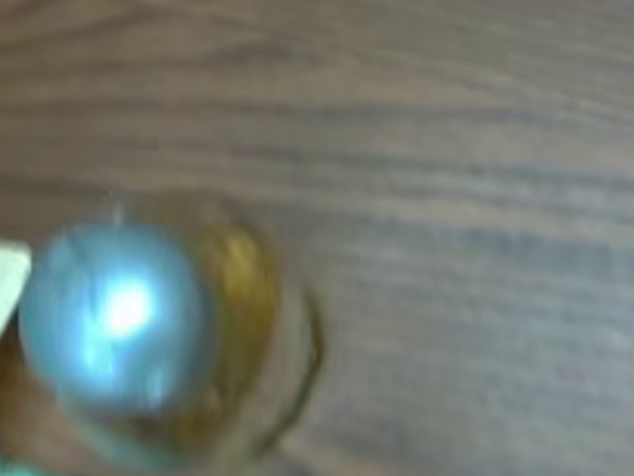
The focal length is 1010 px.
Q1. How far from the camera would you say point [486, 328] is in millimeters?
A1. 319 millimeters

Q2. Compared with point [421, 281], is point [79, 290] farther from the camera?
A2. No

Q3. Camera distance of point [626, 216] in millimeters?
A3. 322 millimeters

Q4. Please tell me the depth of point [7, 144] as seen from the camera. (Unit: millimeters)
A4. 343 millimeters

